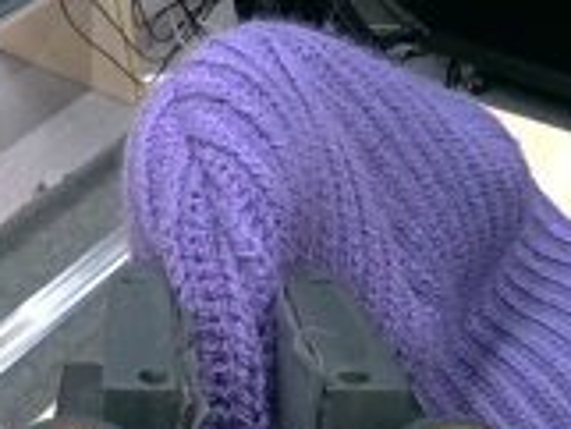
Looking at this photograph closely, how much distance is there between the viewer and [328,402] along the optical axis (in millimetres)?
78

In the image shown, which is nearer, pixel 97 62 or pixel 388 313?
pixel 388 313

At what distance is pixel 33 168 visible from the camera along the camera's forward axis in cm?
161.8

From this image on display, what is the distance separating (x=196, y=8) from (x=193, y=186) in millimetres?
1996

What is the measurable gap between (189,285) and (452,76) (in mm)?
1719

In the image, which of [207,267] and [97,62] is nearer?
[207,267]

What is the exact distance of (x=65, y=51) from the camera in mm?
1800

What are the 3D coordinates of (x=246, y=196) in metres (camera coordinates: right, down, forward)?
(-0.006, -0.002, 0.108)

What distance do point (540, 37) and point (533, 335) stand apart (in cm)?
149.7

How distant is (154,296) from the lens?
94mm

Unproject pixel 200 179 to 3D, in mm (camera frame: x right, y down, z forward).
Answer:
(-13, -5, 111)

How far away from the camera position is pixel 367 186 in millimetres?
145

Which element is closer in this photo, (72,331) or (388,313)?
(388,313)

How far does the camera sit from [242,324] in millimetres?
95

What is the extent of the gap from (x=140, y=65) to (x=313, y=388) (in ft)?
5.723

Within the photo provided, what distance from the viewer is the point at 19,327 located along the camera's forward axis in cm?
129.2

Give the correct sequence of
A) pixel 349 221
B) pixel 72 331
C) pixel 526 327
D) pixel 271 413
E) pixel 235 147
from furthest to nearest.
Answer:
pixel 72 331 → pixel 526 327 → pixel 349 221 → pixel 235 147 → pixel 271 413

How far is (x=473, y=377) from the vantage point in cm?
17.7

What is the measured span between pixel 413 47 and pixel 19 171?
0.891 m

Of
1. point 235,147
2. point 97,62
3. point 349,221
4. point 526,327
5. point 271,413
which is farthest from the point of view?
point 97,62

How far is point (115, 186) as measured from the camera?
155.9cm

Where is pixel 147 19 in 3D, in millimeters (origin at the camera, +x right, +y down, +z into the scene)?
(-356, -494, 1967)

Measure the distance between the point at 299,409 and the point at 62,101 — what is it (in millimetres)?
1819
